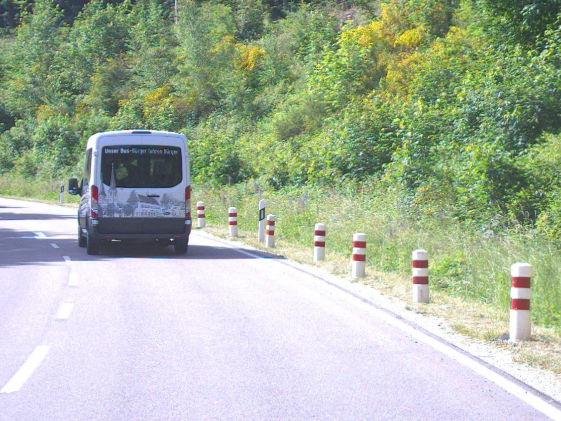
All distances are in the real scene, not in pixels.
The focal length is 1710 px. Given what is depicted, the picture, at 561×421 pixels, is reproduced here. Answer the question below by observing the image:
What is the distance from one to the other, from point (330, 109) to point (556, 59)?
3275 cm

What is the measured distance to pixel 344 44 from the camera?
244 feet

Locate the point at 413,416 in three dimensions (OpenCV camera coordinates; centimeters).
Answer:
(87, 134, 1114)

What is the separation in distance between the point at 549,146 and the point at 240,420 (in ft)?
65.7

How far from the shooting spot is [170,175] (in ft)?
107

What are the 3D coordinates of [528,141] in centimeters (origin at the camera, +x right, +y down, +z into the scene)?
(497, -136, 3405)

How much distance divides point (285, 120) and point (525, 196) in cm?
4533

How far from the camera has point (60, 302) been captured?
21.2m

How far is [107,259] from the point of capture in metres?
31.5

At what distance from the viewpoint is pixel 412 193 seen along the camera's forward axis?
37039 mm

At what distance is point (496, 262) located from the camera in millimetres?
26819

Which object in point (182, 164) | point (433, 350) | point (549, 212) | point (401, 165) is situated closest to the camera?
point (433, 350)

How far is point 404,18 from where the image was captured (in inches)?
2833

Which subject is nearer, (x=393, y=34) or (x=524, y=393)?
(x=524, y=393)

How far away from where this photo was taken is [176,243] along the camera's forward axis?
111 ft

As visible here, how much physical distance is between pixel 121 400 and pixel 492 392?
105 inches

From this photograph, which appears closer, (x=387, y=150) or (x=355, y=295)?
(x=355, y=295)

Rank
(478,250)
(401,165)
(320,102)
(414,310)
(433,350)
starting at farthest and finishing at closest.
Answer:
(320,102), (401,165), (478,250), (414,310), (433,350)

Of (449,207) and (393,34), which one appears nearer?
(449,207)

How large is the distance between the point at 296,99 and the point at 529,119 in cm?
4431

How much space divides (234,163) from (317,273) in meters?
34.7

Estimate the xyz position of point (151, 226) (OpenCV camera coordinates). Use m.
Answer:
(-2.46, 0.31, 32.48)

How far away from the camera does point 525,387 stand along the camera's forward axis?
41.8 ft
